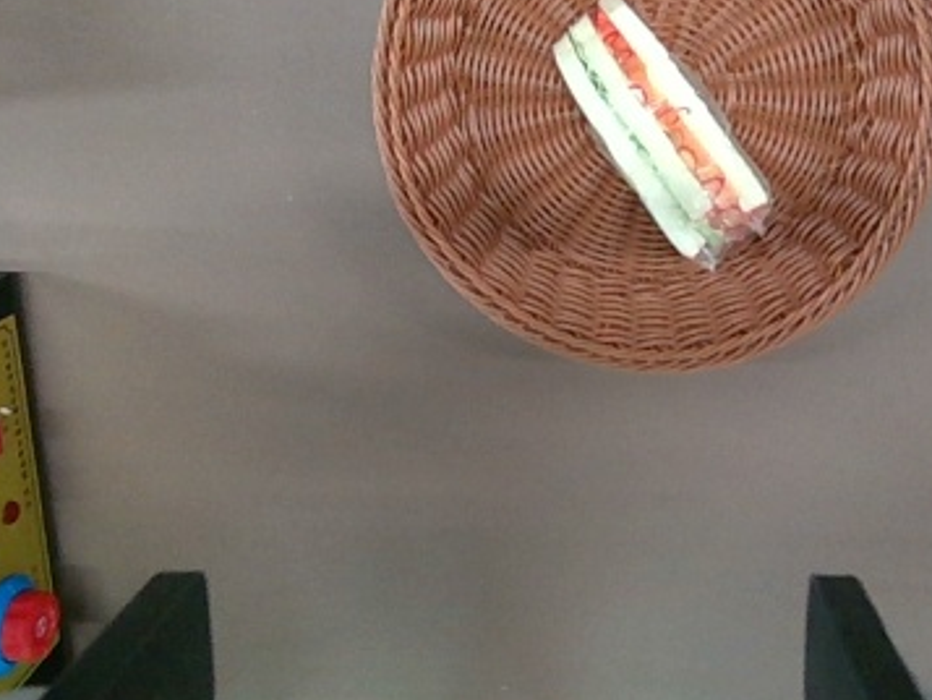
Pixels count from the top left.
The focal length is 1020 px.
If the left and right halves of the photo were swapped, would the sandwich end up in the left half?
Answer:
yes
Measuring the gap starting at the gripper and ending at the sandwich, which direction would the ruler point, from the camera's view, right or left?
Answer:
right
